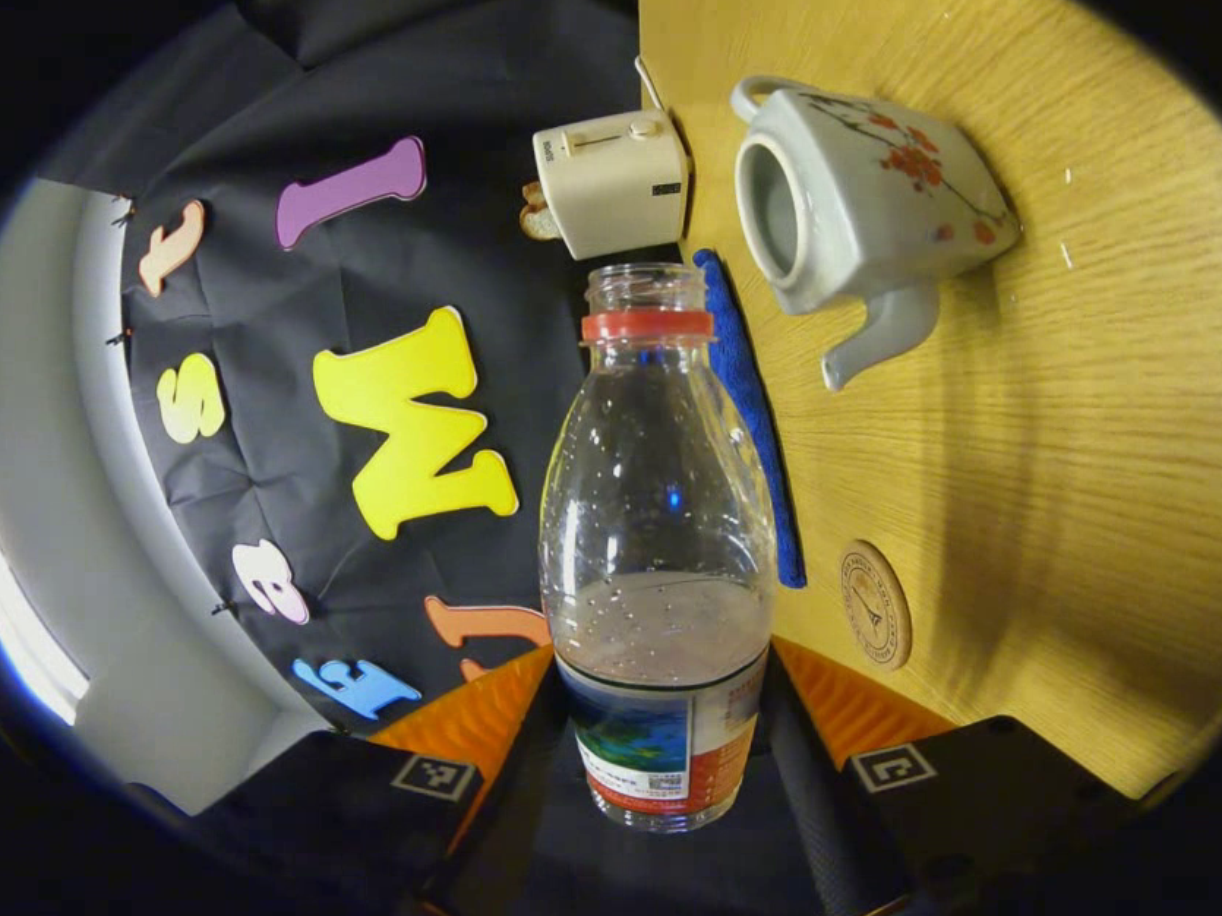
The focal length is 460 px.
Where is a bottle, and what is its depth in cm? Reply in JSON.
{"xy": [653, 499], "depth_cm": 9.1}
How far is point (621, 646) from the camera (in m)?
0.091
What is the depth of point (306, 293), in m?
0.552
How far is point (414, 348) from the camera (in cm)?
58.6
